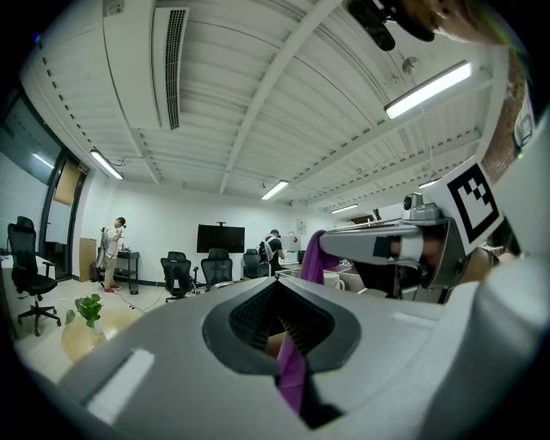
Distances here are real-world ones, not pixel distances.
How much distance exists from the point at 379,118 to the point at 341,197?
3.046 metres

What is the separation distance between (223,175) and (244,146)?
3.670ft

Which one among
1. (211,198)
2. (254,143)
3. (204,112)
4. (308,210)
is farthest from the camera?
(308,210)

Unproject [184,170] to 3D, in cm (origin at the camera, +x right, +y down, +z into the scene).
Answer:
(-241.9, -89.0, 292.2)

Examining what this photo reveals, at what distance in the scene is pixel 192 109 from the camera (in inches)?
60.13

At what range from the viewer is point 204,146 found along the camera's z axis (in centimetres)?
230.0

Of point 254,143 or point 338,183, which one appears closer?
point 254,143

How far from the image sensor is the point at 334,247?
0.468 ft

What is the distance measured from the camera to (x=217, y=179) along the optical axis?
3403 mm

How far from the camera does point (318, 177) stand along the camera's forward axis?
337.9cm

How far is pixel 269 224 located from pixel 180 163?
313.7cm

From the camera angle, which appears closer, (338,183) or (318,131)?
(318,131)

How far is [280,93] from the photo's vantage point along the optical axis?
144.5 centimetres

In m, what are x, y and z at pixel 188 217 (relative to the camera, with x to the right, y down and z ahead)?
(-2.443, 0.375, 3.185)

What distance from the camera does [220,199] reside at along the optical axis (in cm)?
377.1

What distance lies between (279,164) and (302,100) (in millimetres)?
1531

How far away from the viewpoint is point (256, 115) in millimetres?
1787

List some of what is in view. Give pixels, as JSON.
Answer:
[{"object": "purple strip", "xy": [292, 371]}]
